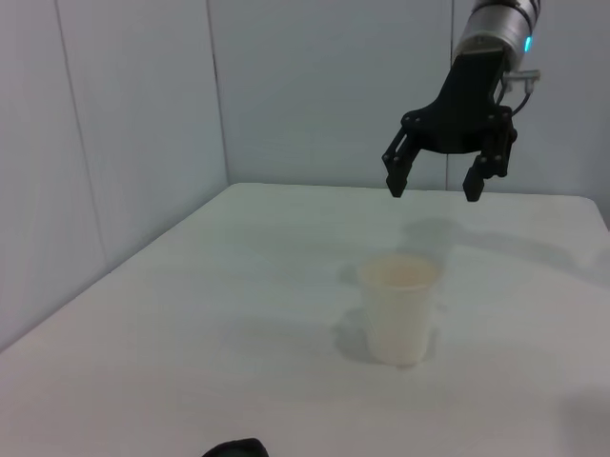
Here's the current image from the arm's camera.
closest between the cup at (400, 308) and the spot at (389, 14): The cup at (400, 308).
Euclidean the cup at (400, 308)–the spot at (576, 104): 533 mm.
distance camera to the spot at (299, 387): 487 mm.
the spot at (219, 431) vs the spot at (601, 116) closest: The spot at (219, 431).
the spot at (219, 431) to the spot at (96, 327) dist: 214 mm.
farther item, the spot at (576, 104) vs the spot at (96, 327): The spot at (576, 104).
